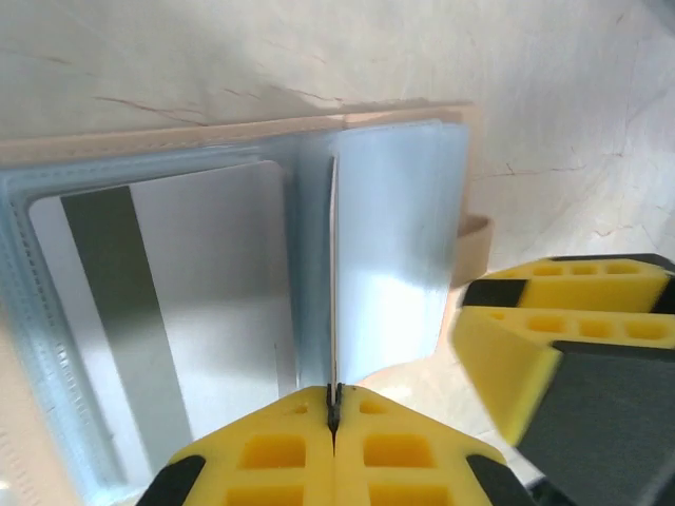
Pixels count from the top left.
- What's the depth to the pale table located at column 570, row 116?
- 185 mm
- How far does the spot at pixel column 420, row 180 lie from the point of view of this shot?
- 141 mm
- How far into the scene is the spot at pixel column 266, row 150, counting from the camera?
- 112 mm
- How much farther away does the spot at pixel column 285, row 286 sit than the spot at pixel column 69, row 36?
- 52 mm
